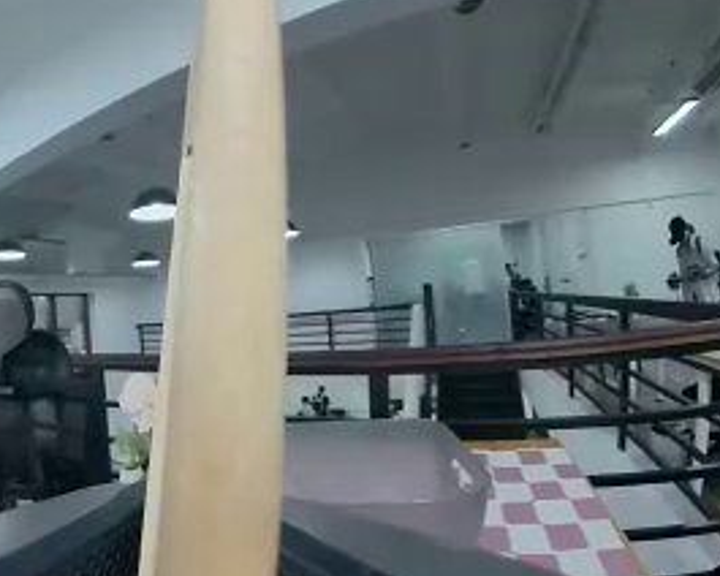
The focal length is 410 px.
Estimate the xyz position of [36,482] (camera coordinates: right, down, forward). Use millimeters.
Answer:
(-887, 605, 883)

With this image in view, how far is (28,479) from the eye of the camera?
2.861 feet

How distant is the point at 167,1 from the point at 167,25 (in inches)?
5.44

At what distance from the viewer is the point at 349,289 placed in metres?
6.376

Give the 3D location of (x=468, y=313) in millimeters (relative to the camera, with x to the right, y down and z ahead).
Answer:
(1546, 359, 6266)

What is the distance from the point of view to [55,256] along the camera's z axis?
4947mm

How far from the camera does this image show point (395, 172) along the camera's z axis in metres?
5.769

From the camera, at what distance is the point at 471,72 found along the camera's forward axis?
3925 millimetres

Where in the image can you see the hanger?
(218,406)

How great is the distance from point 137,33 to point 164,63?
282 mm

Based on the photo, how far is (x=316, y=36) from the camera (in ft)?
4.846

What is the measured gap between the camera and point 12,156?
171.6 cm

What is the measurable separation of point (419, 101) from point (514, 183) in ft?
6.099

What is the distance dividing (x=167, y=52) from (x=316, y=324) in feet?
17.050

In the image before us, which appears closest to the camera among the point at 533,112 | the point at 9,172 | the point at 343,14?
the point at 343,14

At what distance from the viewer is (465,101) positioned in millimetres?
4500

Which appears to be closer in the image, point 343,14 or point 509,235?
point 343,14

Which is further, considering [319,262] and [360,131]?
[319,262]
